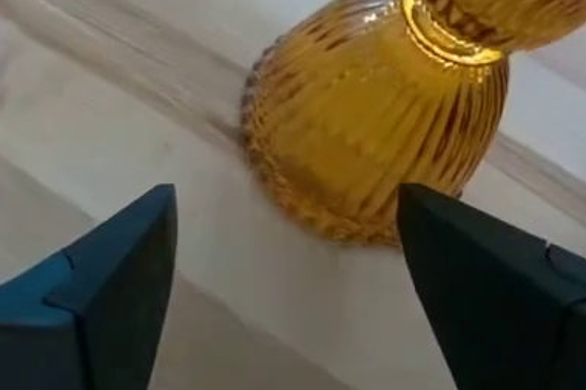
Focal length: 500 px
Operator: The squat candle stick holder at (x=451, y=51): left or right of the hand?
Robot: Right
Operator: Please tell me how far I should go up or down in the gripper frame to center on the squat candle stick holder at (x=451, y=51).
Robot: 0.035 metres up
